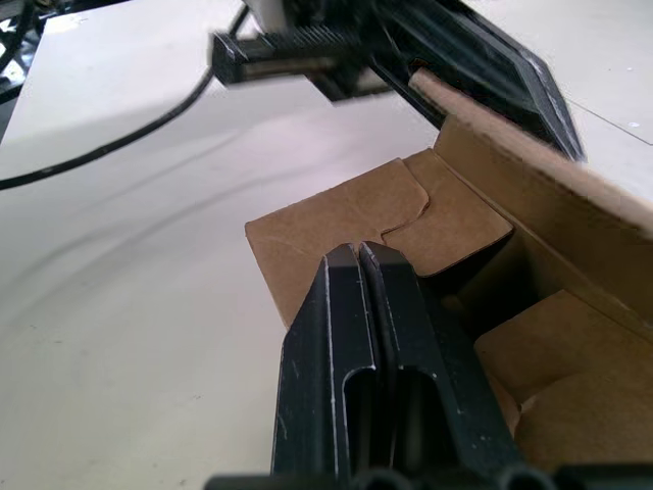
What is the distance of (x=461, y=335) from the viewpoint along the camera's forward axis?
6.6 cm

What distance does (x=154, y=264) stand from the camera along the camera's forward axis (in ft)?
0.661

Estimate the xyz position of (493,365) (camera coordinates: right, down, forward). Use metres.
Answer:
(0.037, 0.027, 0.087)

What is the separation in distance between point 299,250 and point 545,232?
6.6 centimetres

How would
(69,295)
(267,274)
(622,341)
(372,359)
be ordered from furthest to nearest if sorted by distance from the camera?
1. (69,295)
2. (267,274)
3. (622,341)
4. (372,359)

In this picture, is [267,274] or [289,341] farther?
[267,274]

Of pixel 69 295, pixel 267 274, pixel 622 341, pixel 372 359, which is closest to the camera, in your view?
pixel 372 359

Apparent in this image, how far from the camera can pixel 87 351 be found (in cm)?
17.1

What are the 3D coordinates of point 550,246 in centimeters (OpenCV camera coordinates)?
(5.6, 0.1, 9.8)

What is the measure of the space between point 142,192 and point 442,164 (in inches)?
7.39

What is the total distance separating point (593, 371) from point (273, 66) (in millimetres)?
115

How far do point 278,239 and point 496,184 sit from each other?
0.065 meters

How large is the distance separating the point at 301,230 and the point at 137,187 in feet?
0.552

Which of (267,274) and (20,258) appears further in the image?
(20,258)

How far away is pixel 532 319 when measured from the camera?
0.305 feet

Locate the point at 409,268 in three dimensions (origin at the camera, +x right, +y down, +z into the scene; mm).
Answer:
(16, 5, 78)

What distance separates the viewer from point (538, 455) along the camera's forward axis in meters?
0.073

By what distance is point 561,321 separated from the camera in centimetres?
9.1

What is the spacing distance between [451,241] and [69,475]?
150 millimetres

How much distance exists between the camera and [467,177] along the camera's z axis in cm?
12.2

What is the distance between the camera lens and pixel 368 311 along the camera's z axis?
0.069 meters

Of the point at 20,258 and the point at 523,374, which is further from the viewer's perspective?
the point at 20,258

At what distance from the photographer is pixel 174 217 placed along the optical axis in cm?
22.5
